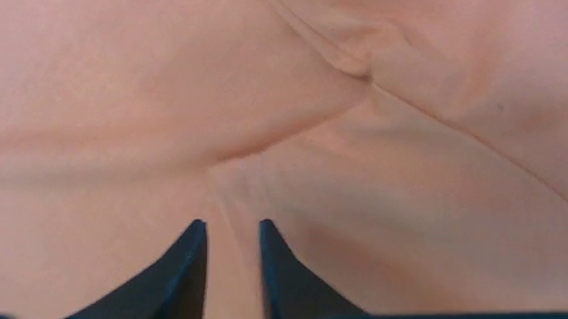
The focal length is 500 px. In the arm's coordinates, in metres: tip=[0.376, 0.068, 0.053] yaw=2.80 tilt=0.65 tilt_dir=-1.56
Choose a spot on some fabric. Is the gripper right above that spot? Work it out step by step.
Fabric: at (383, 56)
Going straight down, the gripper lands at: (257, 197)
Error right in the picture ≈ 0.041 m
Error up in the picture ≈ 0.050 m
Picture right, in the arm's axes = (cos(yaw), sin(yaw)) = (cos(2.80), sin(2.80)) = (-0.942, 0.335)
Picture up, in the arm's axes = (-sin(yaw), cos(yaw)) = (-0.335, -0.942)
Move = error right · picture right + error up · picture up = 0.041 · (-0.942, 0.335) + 0.050 · (-0.335, -0.942) = (-0.055, -0.033) m
Goal = tip + move = (0.376, 0.068) + (-0.055, -0.033) = (0.321, 0.035) m
Length of the move = √((-0.055)² + (-0.033)²) = 0.064 m
Lined up (within 0.02 m)? 0.064 ≥ 0.02, so no
